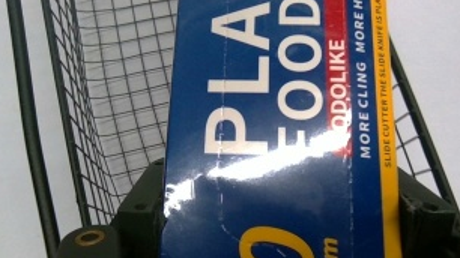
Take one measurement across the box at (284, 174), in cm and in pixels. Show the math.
Physical span ~ 5.4 cm
Endpoints: (166, 174), (396, 174)
Span in the image = 396 - 166 = 230 px
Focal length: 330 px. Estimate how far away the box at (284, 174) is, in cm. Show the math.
Depth = focal length * physical span / span in the image = 330 * 5.4 / 230 = 7.7 cm
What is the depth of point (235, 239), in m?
0.07
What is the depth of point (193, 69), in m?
0.08
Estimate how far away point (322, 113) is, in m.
0.08
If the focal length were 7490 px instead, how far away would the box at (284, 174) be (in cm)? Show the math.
Depth = focal length * physical span / span in the image = 7490 * 5.4 / 230 = 175.9 cm
